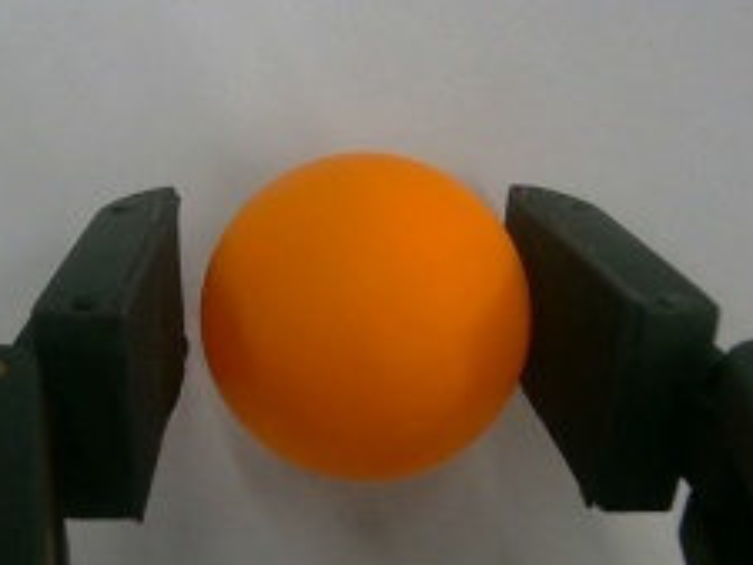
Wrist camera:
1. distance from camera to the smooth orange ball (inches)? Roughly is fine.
3 in
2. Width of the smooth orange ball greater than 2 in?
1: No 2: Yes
1
